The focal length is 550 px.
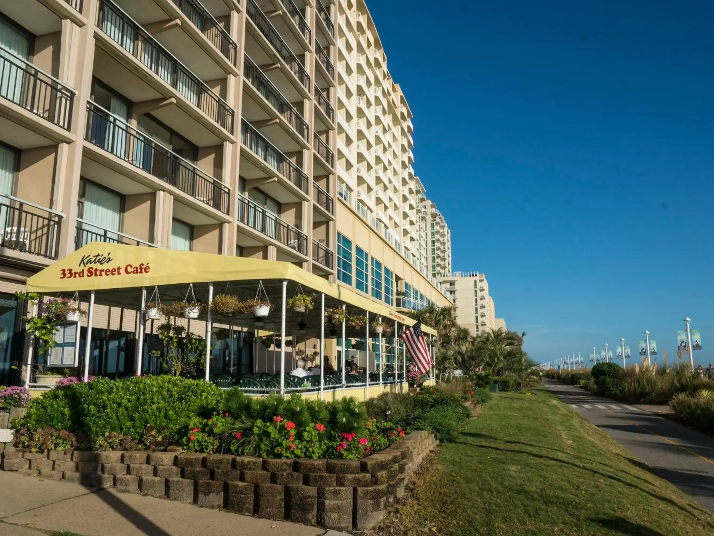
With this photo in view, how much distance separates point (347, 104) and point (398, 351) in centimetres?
2090

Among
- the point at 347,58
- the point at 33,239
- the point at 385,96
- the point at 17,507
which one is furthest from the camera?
the point at 385,96

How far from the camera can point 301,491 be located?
6.47 m

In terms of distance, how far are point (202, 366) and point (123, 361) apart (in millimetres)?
4514

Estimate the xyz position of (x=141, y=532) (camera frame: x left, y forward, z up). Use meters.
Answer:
(2.31, 5.91, -2.83)

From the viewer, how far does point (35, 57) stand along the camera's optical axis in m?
14.7

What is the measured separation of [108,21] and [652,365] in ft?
109

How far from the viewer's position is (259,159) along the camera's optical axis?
2392 cm

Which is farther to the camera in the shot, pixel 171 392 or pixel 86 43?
pixel 86 43

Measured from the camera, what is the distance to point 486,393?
27.0 m

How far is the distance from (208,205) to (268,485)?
15.2 m

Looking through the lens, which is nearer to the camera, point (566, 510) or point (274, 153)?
point (566, 510)

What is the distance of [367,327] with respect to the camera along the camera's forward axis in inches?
595

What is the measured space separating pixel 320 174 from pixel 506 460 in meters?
25.7

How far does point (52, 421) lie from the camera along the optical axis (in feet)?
27.6

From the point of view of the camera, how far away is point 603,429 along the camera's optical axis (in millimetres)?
19859

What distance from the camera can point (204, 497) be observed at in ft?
22.7

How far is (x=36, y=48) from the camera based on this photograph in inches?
583

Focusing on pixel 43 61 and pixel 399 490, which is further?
pixel 43 61

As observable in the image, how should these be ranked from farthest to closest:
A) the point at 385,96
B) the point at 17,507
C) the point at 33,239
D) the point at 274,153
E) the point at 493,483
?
the point at 385,96 > the point at 274,153 > the point at 33,239 > the point at 493,483 > the point at 17,507

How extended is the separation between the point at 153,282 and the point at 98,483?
4116 mm

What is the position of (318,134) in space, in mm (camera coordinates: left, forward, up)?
(2440, 34628, 8444)

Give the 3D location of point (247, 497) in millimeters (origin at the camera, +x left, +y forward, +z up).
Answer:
(1330, 6677, -2790)
